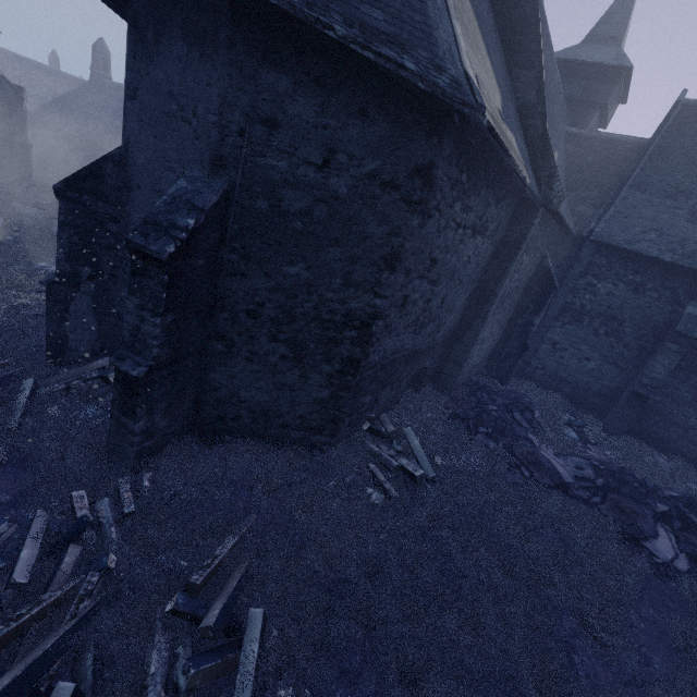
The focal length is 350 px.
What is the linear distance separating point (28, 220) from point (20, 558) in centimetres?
1835

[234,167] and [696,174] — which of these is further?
[696,174]

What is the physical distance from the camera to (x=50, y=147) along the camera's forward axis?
3772 centimetres

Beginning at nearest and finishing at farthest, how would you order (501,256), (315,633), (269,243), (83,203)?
(315,633) < (269,243) < (83,203) < (501,256)

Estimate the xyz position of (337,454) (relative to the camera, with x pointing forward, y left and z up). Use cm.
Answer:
(794, 26, -242)

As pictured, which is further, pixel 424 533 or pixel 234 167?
pixel 424 533

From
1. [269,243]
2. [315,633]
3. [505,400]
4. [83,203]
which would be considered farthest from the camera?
[505,400]

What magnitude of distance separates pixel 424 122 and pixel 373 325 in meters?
3.40

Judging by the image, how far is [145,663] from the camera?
3.71m

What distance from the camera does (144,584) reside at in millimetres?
4289

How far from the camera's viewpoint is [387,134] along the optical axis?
17.5 ft

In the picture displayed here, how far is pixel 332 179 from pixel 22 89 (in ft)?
89.4

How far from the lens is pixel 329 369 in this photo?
23.0 ft

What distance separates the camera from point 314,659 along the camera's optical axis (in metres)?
4.32

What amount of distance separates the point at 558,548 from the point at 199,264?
9179mm

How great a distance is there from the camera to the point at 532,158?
9898 millimetres

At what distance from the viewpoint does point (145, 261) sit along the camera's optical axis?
486 centimetres

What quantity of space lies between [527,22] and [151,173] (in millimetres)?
10804

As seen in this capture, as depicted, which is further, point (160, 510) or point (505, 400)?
point (505, 400)

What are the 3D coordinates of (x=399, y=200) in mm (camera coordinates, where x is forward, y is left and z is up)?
(5812, -845, 2461)

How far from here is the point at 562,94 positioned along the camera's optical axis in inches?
679

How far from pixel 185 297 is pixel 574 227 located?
16107mm

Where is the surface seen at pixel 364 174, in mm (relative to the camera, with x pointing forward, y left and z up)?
(5535, -251, 2759)
